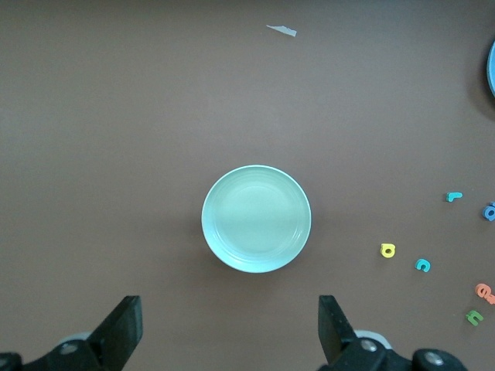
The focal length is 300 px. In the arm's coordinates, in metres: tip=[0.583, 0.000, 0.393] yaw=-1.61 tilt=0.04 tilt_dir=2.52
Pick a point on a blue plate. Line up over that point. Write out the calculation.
Blue plate: pixel (257, 212)
Where the gripper would land: (249, 196)
Error right in the picture: about 0.013 m
Error up in the picture: about -0.031 m
Picture right, in the arm's axes = (cos(yaw), sin(yaw)) = (cos(-1.61), sin(-1.61)) = (-0.039, -0.999)
Picture up, in the arm's axes = (-sin(yaw), cos(yaw)) = (0.999, -0.039)
Move = error right * picture right + error up * picture up = 0.013 * (-0.039, -0.999) + (-0.031) * (0.999, -0.039) = (-0.031, -0.012) m
Target = tip + move = (0.583, 0.000) + (-0.031, -0.012) = (0.552, -0.012) m
Length of the move = sqrt((-0.031)^2 + (-0.012)^2) = 0.033 m
Lined up to begin with (within 0.02 m)? 0.033 >= 0.02, so no
